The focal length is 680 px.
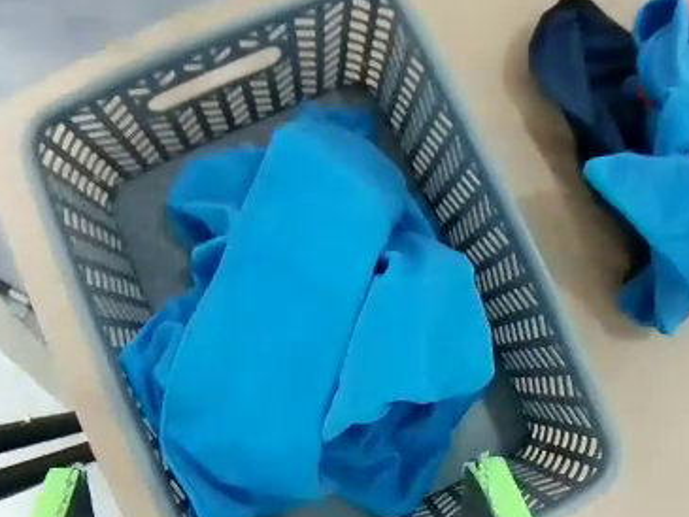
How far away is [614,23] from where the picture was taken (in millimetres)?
486

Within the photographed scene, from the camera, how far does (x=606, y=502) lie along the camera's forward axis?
0.441m

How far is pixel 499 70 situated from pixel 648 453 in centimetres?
29.8

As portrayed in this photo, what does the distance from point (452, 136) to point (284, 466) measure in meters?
0.194

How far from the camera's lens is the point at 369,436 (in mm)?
416

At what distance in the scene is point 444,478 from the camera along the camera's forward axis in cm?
43.7

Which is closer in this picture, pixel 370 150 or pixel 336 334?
pixel 336 334

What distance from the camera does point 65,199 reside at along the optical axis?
36.0 cm

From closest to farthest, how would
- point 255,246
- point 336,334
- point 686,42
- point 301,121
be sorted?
point 336,334
point 255,246
point 301,121
point 686,42

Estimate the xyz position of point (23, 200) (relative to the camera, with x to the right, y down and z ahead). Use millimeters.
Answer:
(-232, -44, 460)

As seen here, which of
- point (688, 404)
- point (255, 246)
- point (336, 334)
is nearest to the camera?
point (336, 334)

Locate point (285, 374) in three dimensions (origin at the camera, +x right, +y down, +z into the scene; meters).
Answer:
(-0.025, 0.051, 0.296)

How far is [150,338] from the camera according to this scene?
34.8cm

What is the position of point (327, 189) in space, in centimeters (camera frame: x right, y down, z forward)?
(-0.8, -3.4, 33.2)

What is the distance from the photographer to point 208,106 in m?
0.416

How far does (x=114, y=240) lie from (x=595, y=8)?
39.1 cm

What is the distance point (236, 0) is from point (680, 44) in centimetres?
31.7

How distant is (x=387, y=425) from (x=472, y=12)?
30.7 centimetres

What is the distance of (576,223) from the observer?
1.538 ft

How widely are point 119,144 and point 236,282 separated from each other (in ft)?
0.485

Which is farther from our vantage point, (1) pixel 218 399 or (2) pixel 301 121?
(2) pixel 301 121

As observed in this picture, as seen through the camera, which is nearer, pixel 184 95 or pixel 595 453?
pixel 595 453

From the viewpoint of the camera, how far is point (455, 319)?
30.5 centimetres
